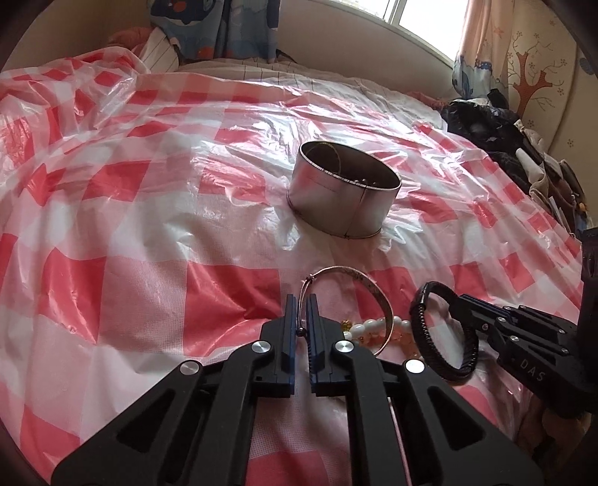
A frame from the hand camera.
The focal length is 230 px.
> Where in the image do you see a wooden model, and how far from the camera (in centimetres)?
This image doesn't seem to have a wooden model in it.
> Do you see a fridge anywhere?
No
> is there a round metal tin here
Yes
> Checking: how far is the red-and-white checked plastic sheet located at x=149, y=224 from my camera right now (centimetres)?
12.9cm
